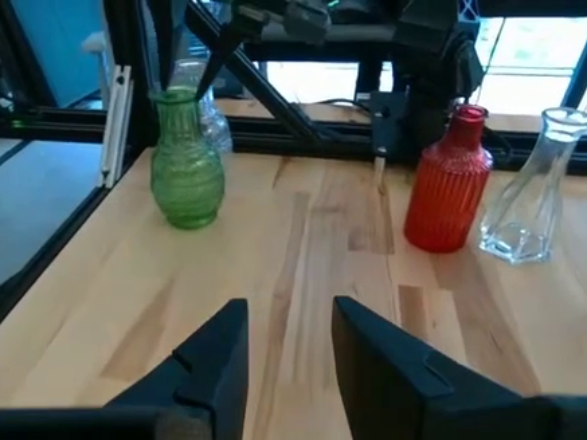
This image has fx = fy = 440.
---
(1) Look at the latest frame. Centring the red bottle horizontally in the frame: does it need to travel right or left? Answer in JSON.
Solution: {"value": "left"}
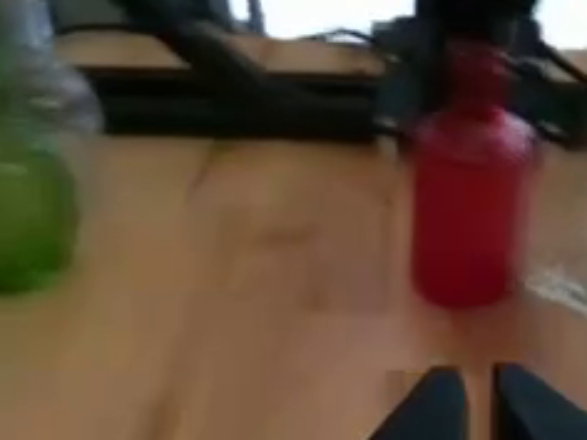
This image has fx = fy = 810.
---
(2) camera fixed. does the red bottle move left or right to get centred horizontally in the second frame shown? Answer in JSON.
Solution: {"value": "left"}
